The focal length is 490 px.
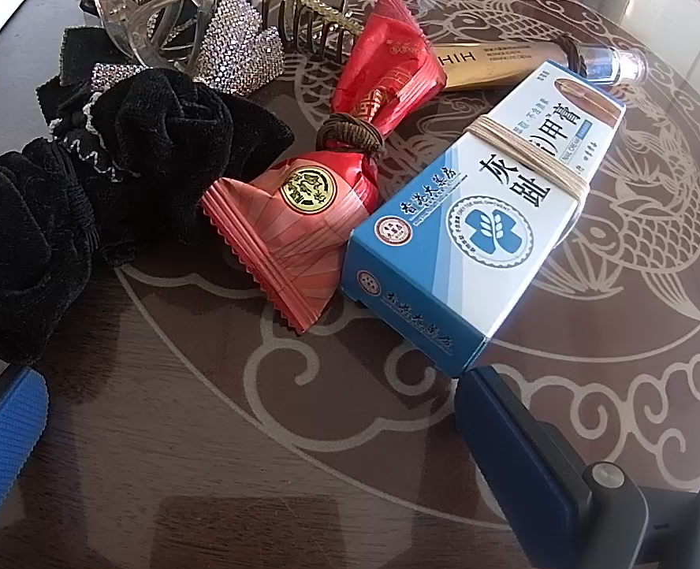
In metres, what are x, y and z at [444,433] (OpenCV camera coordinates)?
(0.025, 0.038, 0.120)

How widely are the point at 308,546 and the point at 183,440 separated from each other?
0.128 feet

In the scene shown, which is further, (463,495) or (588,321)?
(588,321)

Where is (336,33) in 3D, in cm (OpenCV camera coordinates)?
(-0.2, -10.4, 18.4)

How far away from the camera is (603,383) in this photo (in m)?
0.135

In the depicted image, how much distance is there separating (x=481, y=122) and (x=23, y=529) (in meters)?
0.172

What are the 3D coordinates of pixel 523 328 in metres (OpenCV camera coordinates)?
(0.053, 0.014, 0.140)

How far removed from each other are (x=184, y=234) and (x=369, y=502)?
0.080 meters

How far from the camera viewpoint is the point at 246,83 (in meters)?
0.155

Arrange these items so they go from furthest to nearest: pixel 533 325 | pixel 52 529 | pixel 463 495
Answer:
pixel 533 325 → pixel 463 495 → pixel 52 529

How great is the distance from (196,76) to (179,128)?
0.047 metres

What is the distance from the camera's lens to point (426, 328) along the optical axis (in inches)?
4.46

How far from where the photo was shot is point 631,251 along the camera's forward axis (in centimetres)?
16.5

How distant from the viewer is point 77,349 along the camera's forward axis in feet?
0.368

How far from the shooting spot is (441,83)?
154 millimetres

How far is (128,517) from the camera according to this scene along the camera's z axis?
3.76 inches

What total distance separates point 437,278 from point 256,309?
0.049m

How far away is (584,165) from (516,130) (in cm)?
2.5

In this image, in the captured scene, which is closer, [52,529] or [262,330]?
[52,529]

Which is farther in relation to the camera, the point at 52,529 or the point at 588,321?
the point at 588,321

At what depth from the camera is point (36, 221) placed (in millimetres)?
91

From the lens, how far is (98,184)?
10.5cm

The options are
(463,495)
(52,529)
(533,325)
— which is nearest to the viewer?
(52,529)
